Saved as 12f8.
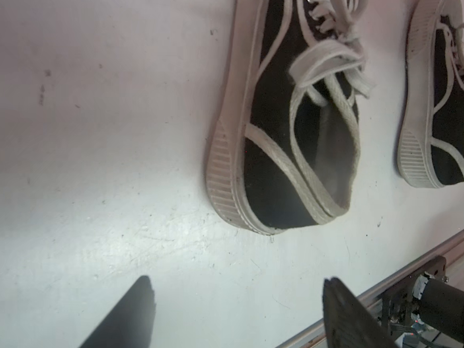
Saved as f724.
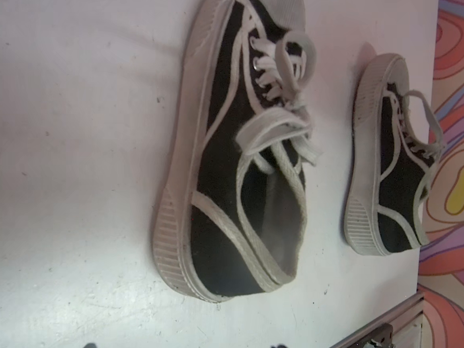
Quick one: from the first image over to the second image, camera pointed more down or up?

Up

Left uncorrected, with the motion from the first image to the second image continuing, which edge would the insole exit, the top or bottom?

Bottom

